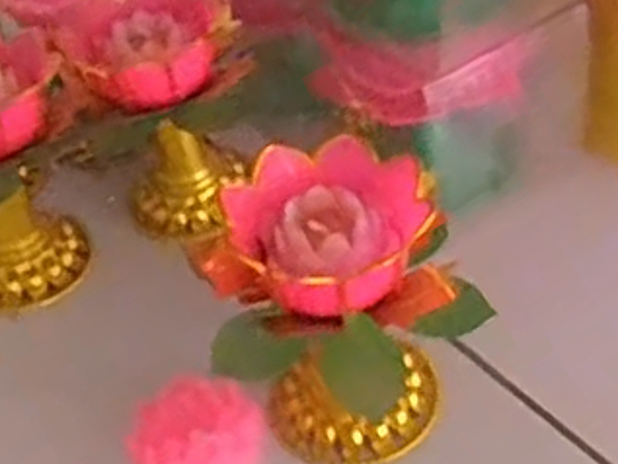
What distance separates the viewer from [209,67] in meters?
0.465

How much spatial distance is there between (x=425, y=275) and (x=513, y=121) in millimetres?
130

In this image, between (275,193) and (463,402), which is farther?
(463,402)

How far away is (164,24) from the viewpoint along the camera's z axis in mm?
471

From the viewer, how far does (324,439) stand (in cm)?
41.5

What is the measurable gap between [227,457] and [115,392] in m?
0.190

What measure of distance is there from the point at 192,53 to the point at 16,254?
121 mm

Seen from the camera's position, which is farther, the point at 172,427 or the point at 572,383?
the point at 572,383

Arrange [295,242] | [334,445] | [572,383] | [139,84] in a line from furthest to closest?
[572,383], [139,84], [334,445], [295,242]

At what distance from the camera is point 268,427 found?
0.425m

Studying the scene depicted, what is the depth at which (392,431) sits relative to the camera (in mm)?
412

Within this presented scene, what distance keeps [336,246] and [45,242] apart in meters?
0.186

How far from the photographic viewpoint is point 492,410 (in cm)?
42.5

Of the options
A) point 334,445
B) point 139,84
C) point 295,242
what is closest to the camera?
point 295,242

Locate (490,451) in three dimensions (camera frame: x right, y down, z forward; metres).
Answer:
(0.069, 0.083, 0.422)

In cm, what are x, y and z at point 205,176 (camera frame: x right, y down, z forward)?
(-4.8, -2.6, 51.9)

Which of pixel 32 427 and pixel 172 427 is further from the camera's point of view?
pixel 32 427

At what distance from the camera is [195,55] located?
462mm

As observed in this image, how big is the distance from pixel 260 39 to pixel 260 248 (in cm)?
14.6

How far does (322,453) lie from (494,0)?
0.611 feet

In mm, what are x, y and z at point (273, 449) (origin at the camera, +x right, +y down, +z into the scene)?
(-13, 82, 422)

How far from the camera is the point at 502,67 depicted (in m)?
0.476

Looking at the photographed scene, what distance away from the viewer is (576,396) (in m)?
0.518
